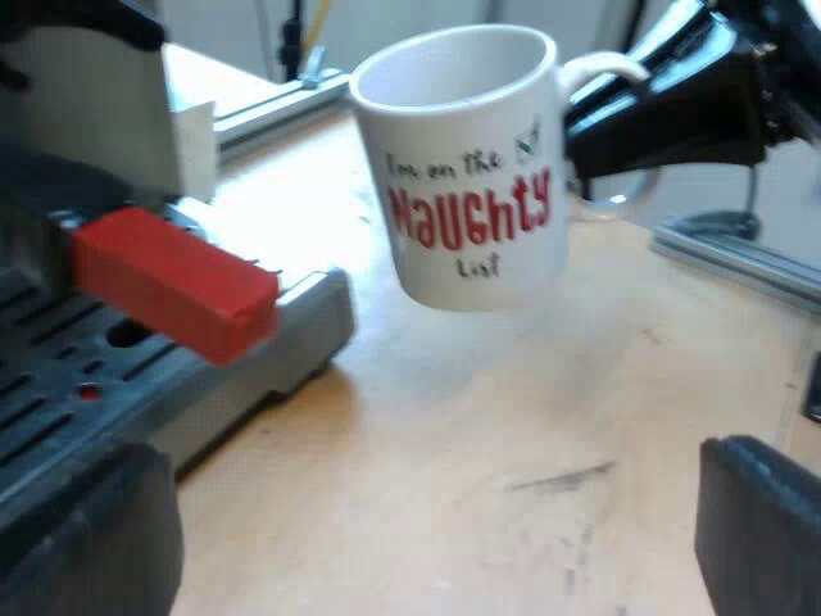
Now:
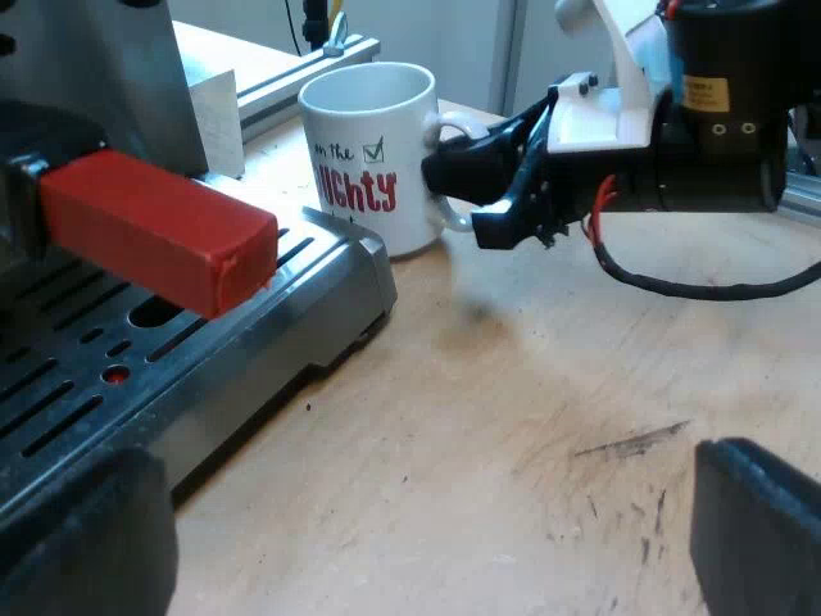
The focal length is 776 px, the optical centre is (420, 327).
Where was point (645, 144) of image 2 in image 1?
moved
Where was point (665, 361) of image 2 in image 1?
[599, 406]
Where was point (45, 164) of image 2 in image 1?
[83, 220]
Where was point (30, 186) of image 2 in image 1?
[67, 238]
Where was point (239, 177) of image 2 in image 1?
[208, 201]
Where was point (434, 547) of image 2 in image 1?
[378, 570]
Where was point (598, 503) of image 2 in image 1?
[531, 535]
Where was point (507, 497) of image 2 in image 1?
[448, 526]
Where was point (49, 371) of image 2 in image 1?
[22, 386]
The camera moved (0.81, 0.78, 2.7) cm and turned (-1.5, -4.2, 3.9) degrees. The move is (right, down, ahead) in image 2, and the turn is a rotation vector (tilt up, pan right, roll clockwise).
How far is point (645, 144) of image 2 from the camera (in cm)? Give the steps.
Match in image 1: it moved, so can't triangulate
Depth ≈ 35.3 cm
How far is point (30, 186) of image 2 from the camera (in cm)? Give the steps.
Match in image 1: (67, 238)
Lens distortion: small
Corrected for the turn = (67, 238) rotated by (1.5, 4.2, -3.9) degrees = (127, 242)
Shift in x = 127 - 30 = 97 px
Pixels from centre = 127 - 420 = -293 px
Depth = (focal length × move right - pixels from centre × move ahead) / shift = (776 × 0.81 - (-293) × 2.7) / 97 = (628.56 - (-791.1)) / 97 = 1419.66 / 97 = 14.6 cm
